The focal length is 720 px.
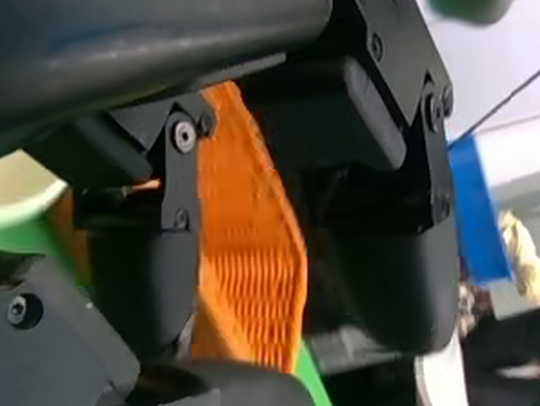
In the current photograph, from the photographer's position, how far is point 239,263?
23.08 inches

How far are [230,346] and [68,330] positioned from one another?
33.6cm

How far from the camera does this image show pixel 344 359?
1.208 metres

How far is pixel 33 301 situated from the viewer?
0.282ft

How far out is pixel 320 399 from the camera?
80.1 centimetres

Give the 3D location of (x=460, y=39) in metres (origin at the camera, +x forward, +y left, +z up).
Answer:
(1.966, -0.534, 0.457)

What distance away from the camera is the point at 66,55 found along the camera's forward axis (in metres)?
0.065

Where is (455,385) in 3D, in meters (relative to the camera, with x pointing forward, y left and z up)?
(1.717, -0.459, -0.450)

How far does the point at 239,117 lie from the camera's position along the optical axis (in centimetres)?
54.6

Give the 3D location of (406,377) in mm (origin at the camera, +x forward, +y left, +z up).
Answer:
(1577, -308, -394)

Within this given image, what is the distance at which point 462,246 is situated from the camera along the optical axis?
1.210 meters

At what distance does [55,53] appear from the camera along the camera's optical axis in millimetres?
64

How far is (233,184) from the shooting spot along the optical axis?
1.867 ft
